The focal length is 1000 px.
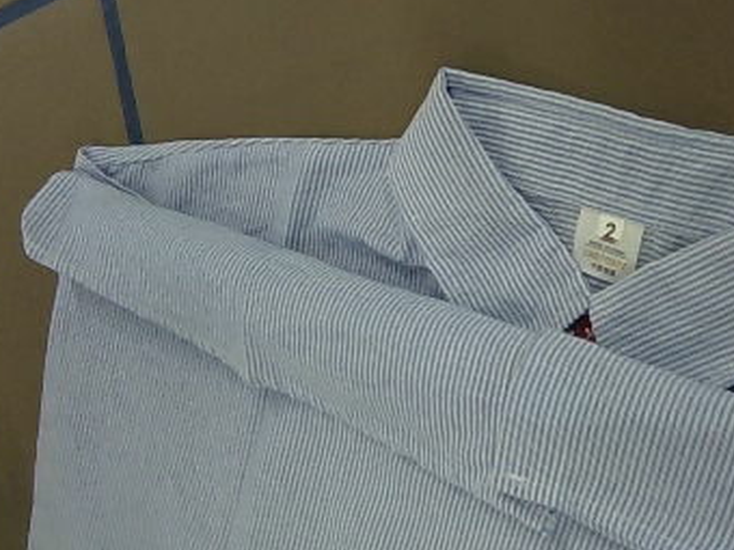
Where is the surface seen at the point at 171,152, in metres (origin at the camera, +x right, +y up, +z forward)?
(-0.088, 0.056, 0.464)

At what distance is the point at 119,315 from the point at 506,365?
0.718 ft

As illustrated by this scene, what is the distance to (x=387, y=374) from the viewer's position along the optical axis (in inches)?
14.90

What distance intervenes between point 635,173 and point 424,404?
0.115 metres

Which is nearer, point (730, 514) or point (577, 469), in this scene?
point (730, 514)

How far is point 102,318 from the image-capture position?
497 millimetres

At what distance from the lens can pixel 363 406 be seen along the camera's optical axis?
15.49 inches

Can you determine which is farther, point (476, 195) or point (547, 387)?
point (476, 195)

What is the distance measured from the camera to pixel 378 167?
40.2 centimetres

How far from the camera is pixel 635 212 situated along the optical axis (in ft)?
1.119

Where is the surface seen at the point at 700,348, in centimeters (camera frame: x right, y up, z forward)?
(11.2, -2.5, 32.8)

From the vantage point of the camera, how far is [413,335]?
0.370 metres

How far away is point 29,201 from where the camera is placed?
1.768ft

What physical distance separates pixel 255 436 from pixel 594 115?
20.8cm

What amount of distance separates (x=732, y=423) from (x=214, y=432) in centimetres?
24.3

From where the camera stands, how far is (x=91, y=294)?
0.498m

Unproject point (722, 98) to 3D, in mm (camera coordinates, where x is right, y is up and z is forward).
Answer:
(119, 59, 326)

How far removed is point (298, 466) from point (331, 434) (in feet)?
0.078

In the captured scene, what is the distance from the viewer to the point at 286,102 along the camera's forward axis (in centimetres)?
43.2

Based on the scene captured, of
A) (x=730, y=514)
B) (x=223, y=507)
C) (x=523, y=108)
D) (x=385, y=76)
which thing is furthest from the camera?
(x=223, y=507)

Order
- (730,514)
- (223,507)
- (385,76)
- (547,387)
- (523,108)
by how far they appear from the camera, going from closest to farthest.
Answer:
(730,514) < (547,387) < (523,108) < (385,76) < (223,507)

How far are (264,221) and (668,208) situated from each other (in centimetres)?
18.2

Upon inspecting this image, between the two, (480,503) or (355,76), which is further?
(355,76)
